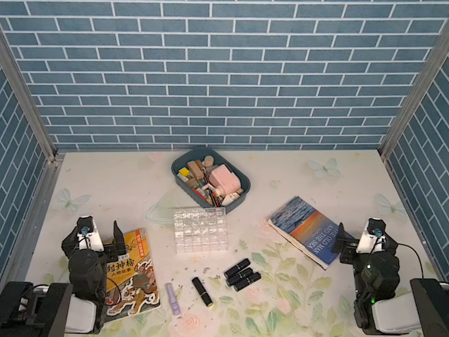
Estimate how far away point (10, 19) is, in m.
0.91
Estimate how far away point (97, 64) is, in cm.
101.1
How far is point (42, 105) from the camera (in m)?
1.12
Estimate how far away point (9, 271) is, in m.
1.00
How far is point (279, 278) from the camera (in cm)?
94.1
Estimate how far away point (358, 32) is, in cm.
94.0
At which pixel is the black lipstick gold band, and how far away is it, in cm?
(207, 298), 89.1 cm
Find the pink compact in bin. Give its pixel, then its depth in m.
(221, 177), 1.068 m
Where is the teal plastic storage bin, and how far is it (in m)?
(206, 175), 1.119 m
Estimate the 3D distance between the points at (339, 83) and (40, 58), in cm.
88.0
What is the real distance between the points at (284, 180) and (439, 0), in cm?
62.1
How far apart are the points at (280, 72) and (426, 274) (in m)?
0.69
